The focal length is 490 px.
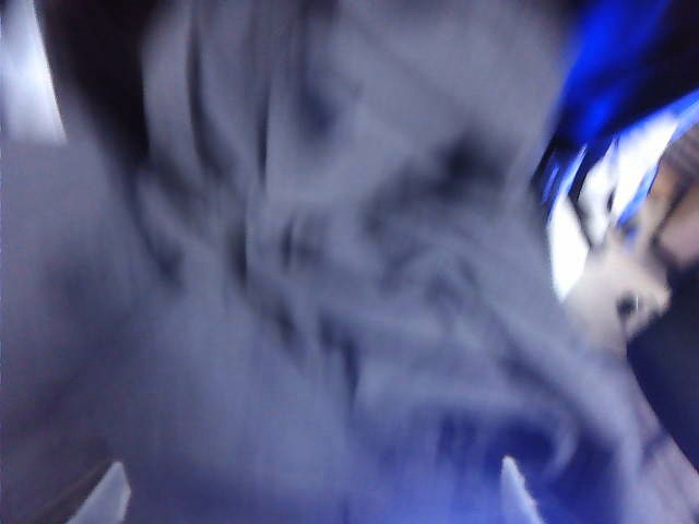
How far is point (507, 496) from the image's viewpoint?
0.091m
